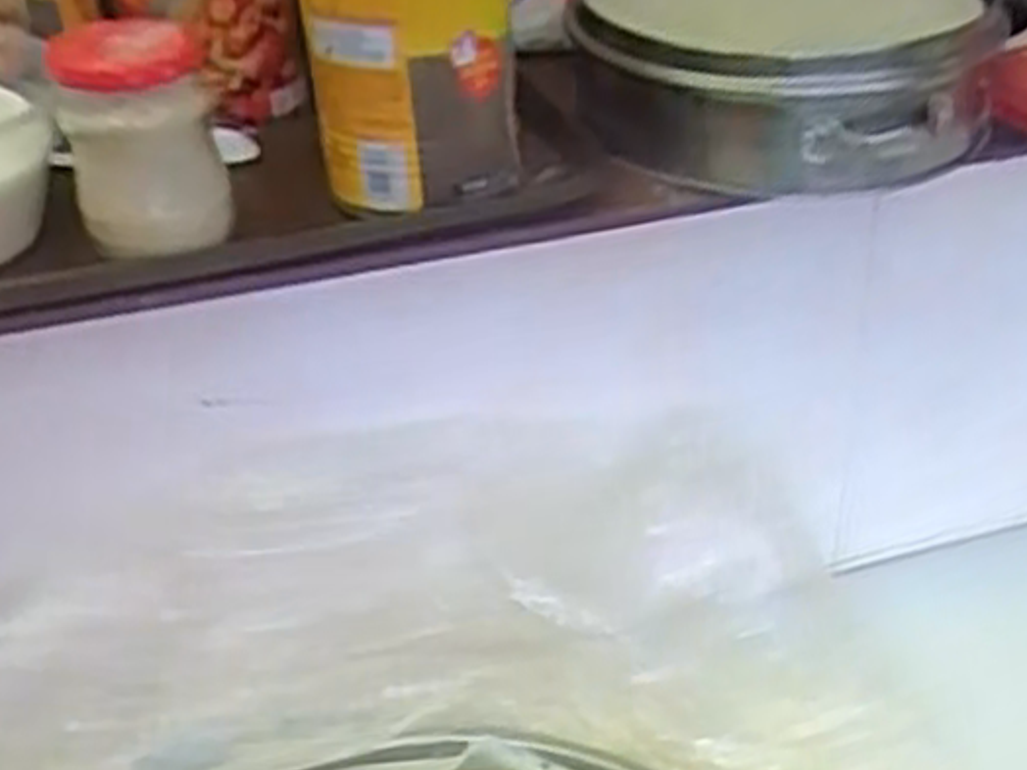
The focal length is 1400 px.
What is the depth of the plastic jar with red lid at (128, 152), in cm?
63.1
